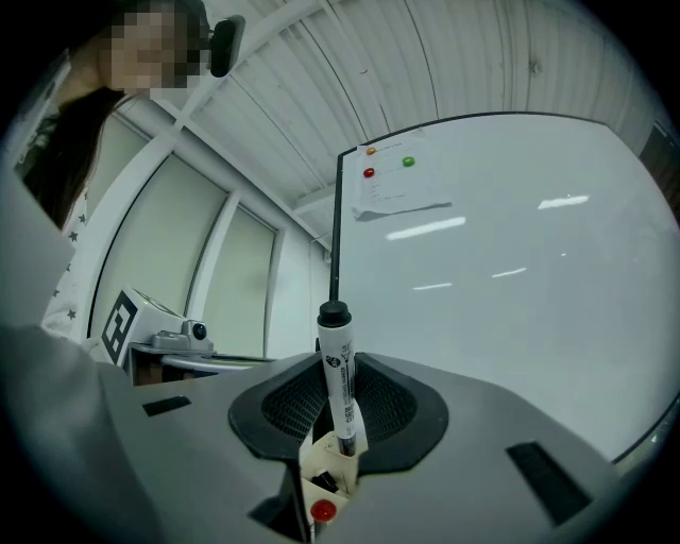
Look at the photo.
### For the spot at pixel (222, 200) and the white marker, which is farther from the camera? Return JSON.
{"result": "spot at pixel (222, 200)"}

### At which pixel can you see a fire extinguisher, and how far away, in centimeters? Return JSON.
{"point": null, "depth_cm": null}

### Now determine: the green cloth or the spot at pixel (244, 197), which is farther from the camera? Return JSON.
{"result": null}

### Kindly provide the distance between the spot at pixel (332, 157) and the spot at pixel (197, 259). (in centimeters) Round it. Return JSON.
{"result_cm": 119}

